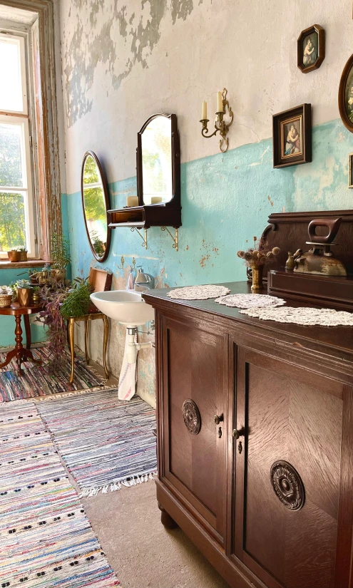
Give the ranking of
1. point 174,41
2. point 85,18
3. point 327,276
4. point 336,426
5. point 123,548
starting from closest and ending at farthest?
point 336,426
point 327,276
point 123,548
point 174,41
point 85,18

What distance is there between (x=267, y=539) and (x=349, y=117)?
1544 mm

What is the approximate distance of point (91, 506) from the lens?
2.44m

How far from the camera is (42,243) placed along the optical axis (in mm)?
5926

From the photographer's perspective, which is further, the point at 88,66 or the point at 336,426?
the point at 88,66

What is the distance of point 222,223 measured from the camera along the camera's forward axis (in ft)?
8.46

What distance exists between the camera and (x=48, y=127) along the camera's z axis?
559cm

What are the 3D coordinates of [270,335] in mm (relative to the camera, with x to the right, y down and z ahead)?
(264, 116, 1260)

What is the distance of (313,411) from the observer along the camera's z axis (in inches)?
47.1

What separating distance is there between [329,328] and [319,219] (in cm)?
66

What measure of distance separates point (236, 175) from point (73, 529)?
2006mm

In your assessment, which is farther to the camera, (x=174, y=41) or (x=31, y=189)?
(x=31, y=189)

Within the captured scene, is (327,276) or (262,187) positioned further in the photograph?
(262,187)

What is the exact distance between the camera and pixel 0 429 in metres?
3.40

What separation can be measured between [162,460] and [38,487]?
943mm

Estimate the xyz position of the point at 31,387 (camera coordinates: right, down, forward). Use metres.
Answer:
(-1.39, 0.90, 4.32)

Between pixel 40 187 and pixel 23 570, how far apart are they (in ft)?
15.4

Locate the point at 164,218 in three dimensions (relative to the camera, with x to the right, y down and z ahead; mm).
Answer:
(-80, -500, 2967)

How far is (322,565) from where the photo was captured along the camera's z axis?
120 cm

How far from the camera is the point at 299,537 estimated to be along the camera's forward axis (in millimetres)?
1274

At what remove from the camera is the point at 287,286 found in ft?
5.69

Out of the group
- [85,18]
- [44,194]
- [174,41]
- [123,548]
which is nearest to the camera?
[123,548]

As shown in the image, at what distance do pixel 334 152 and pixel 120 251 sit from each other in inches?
103
